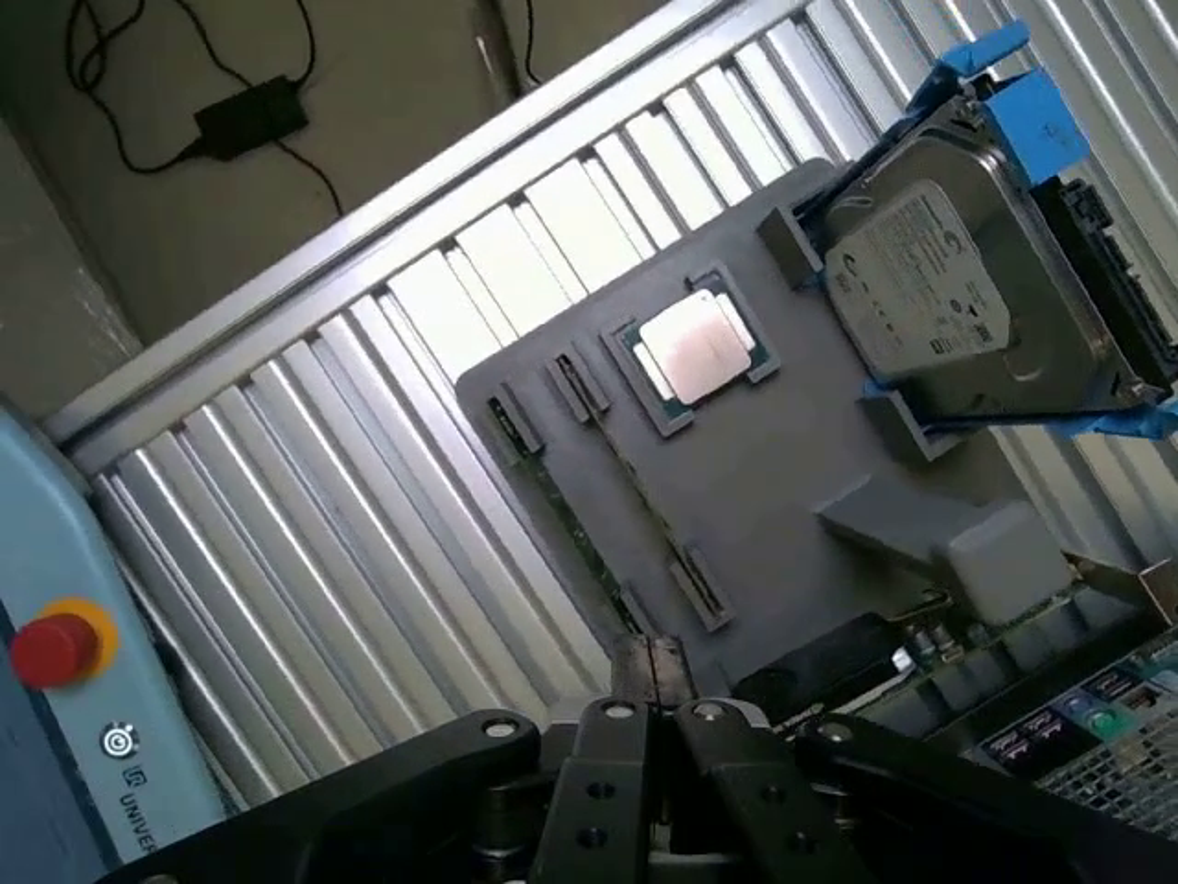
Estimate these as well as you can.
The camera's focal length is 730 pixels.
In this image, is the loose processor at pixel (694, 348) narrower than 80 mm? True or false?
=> true
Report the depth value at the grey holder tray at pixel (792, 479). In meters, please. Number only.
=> 0.341
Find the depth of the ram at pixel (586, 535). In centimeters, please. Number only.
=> 34.1
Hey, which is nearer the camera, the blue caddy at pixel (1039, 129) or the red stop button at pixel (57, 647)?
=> blue caddy
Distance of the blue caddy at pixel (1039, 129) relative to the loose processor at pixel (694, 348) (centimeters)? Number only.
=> 16.1
